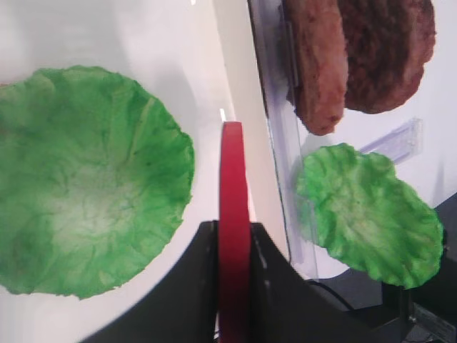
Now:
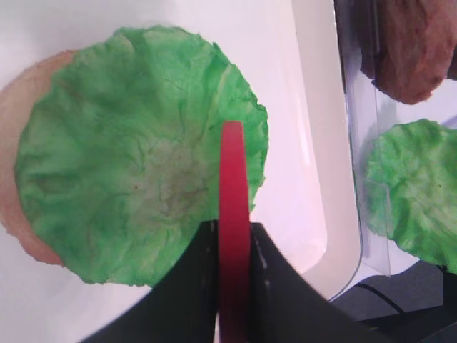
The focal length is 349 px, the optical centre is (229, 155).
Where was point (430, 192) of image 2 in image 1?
[352, 207]
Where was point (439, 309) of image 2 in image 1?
[377, 309]
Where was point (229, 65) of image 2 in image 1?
[152, 98]
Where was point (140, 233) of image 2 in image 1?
[65, 248]
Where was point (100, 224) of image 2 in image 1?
[25, 240]
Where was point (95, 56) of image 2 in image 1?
[15, 93]
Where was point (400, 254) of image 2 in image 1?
[334, 260]
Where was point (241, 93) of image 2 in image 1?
[164, 122]
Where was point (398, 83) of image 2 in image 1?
[307, 117]
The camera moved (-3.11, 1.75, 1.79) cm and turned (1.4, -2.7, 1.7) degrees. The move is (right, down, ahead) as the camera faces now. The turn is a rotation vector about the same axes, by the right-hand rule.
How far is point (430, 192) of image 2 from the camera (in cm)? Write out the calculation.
Match in image 1: (352, 207)
Lens distortion: small
Corrected for the turn = (352, 207) rotated by (-1.4, 2.7, -1.7) degrees = (373, 213)
Shift in x = 373 − 430 = -57 px
Pixels from centre = 373 − 229 = 144 px
Depth = (focal length × move right − pixels from centre × move ahead) / shift = (349 × (-3.11) − 144 × 1.79) / (-57) = (-1085.39 − 257.76) / (-57) = -1343.15 / (-57) = 23.6 cm
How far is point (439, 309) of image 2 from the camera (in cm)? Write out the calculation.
Match in image 1: (377, 309)
Lens distortion: small
Corrected for the turn = (377, 309) rotated by (-1.4, 2.7, -1.7) degrees = (403, 318)
Shift in x = 403 − 439 = -36 px
Pixels from centre = 403 − 229 = 174 px
Depth = (focal length × move right − pixels from centre × move ahead) / shift = (349 × (-3.11) − 174 × 1.79) / (-36) = (-1085.39 − 311.46) / (-36) = -1396.85 / (-36) = 38.8 cm
